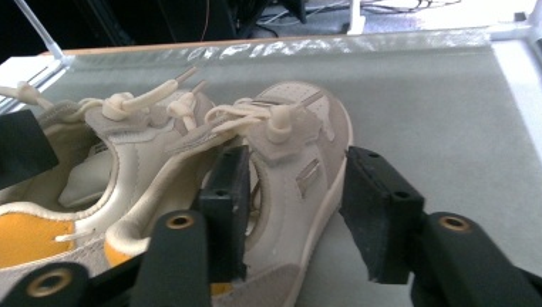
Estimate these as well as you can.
The range from the camera to pixel (185,54) is 31.5cm.
In camera coordinates, pixel (524,266) has a depth of 12.4cm.
The distance from the camera to pixel (83,40) comes out to 125.2cm.
The distance of pixel (185,54) from pixel (30,238) is about 26.1cm.
The straight-line distance between pixel (494,191) and pixel (83,40) is 148.8cm.
The distance from the camera to pixel (63,29) exceeds that to pixel (494,191) by 103.2cm.
The actual distance between pixel (63,29) and pixel (524,266) is close to 148.7cm.
Relative to the camera, pixel (30,238) sits at a depth of 8.7cm.
